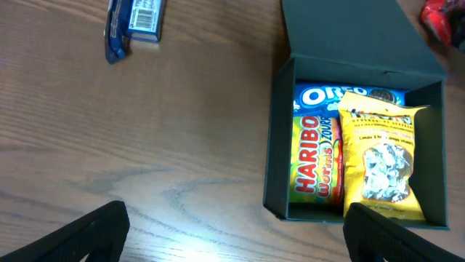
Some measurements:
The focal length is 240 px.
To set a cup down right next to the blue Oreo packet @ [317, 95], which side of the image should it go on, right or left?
right

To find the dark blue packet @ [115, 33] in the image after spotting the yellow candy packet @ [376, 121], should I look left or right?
left

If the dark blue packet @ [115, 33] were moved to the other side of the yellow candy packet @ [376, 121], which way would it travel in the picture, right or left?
right

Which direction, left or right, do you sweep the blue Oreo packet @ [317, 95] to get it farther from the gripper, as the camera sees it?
right

